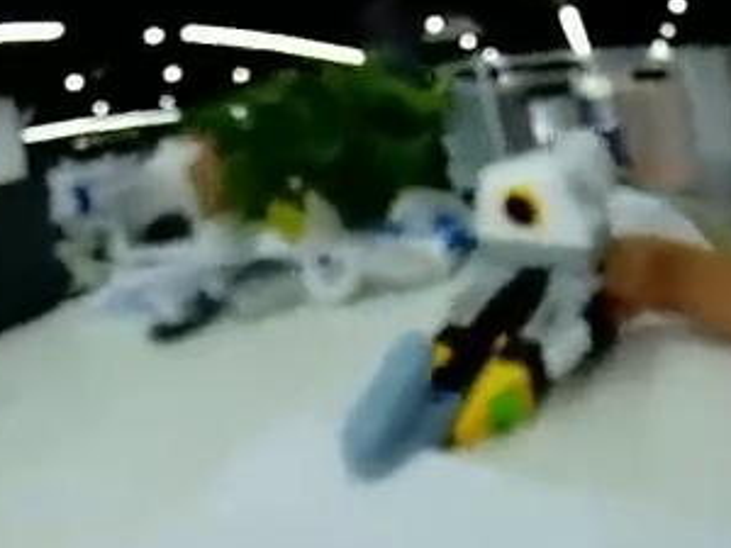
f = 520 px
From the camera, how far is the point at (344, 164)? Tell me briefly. About 0.54 metres from the camera.
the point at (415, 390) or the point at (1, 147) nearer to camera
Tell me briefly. The point at (415, 390) is closer to the camera.
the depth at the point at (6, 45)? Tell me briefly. The camera is 3.72 metres from the point at (6, 45).
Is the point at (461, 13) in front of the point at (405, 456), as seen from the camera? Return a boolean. false
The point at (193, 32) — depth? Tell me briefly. 4.85 metres or so.
